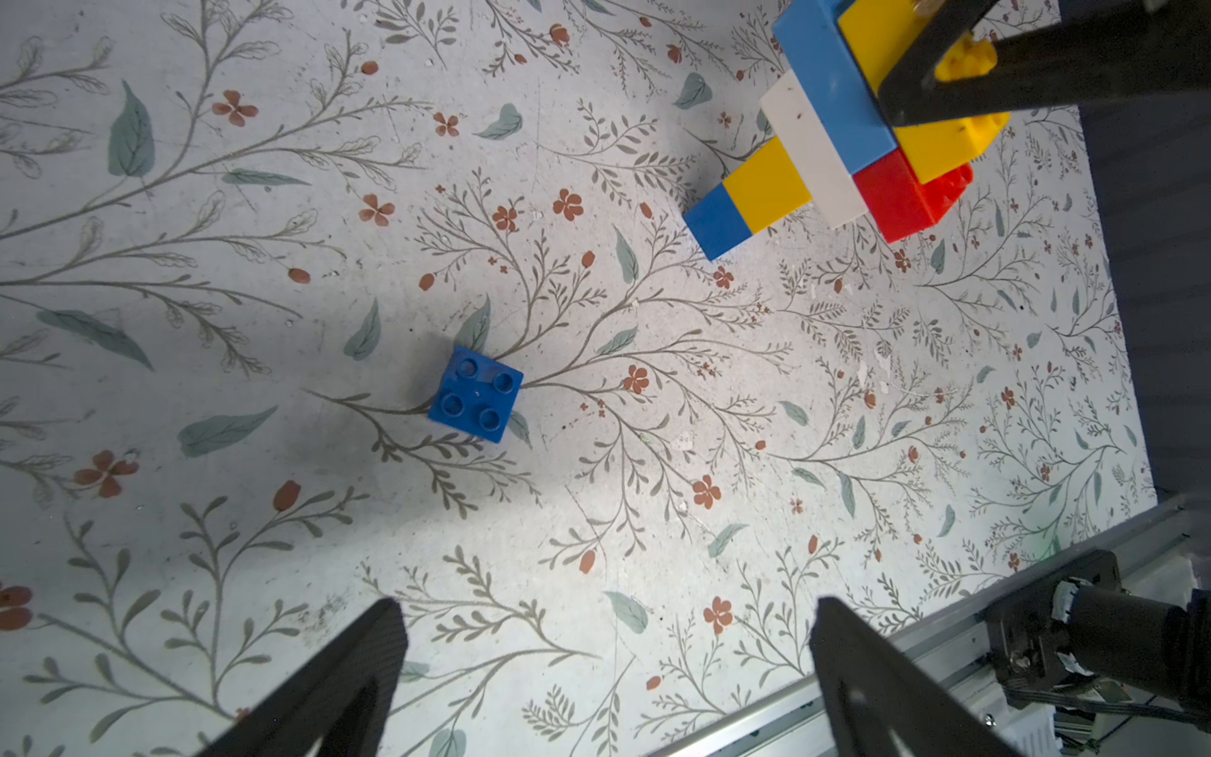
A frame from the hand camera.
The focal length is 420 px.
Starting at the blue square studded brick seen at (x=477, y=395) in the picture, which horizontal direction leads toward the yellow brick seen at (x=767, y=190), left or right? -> right
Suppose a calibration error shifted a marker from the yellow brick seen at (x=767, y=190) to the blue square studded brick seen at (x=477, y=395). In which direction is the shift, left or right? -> left
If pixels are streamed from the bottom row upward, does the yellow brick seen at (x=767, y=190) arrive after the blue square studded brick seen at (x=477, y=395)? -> yes
